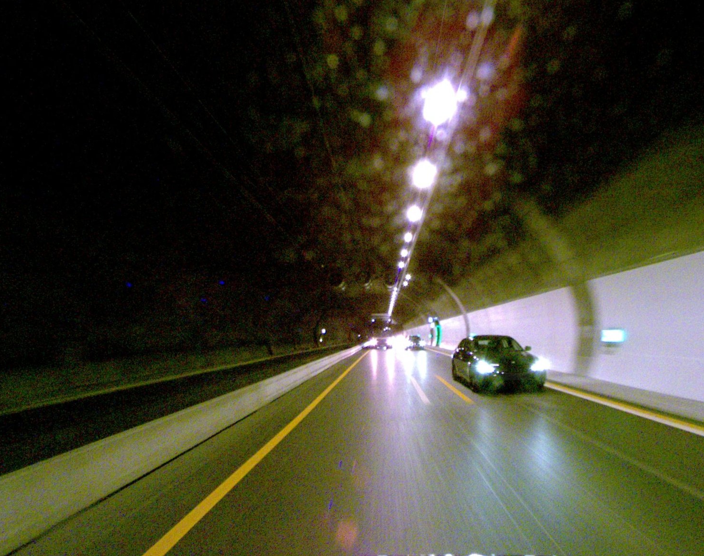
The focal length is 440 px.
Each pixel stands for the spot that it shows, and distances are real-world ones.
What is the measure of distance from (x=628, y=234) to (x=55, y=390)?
54.0ft

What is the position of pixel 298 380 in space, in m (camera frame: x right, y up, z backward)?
(-1.65, -3.21, -13.38)

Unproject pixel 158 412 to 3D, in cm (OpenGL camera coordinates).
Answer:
(-445, -312, -1003)

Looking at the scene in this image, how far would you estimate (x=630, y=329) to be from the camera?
432 inches

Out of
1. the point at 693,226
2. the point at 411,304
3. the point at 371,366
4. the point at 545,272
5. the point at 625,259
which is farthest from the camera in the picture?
the point at 411,304

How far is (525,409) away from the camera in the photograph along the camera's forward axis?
8.84 meters

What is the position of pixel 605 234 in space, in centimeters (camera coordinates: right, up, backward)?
(647, 110, -1091)

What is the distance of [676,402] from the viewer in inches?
339

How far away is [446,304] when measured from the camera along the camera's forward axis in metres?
39.4

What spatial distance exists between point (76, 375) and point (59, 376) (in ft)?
2.40

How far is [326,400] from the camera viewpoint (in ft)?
35.9

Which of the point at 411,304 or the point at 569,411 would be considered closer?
the point at 569,411

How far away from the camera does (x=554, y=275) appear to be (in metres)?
15.0

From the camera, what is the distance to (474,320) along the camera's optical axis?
3057 centimetres

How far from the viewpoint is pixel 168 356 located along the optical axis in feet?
68.2

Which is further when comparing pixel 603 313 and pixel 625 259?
pixel 603 313

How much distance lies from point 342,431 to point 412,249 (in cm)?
2205

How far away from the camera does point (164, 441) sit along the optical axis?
539 cm

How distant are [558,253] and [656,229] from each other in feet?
15.6

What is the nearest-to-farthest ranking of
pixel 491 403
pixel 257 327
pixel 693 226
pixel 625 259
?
pixel 693 226 < pixel 491 403 < pixel 625 259 < pixel 257 327

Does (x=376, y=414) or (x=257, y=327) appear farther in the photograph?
(x=257, y=327)

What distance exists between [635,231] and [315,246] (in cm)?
2267

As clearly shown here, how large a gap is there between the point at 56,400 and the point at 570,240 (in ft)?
50.2
